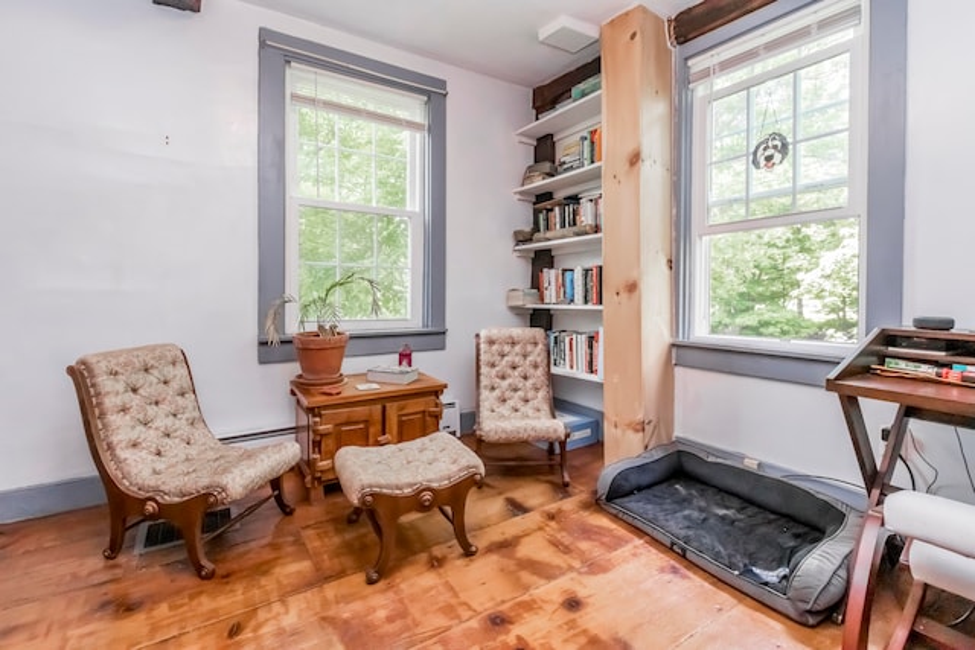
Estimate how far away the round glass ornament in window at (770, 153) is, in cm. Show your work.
Edges: (770, 132), (770, 170)
Actual span ≈ 19.5 cm
Span in pixels = 170 − 132 = 38 px
Focal length ≈ 470 px
Depth = focal length × actual span / span in pixels = 470 × 19.5 / 38 = 241.2 cm
